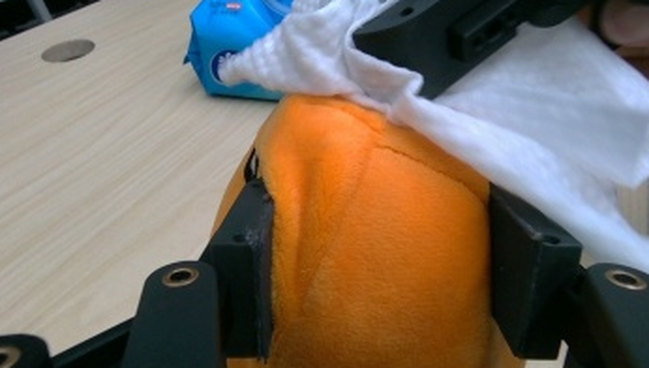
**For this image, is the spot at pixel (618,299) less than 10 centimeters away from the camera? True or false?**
true

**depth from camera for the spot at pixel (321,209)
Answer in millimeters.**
79 millimeters

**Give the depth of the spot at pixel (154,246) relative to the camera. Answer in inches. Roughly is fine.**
9 inches

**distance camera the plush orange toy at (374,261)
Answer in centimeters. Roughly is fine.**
8 centimeters

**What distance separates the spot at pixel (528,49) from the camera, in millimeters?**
102 millimeters

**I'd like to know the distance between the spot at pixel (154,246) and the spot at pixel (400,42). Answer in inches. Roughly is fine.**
8 inches

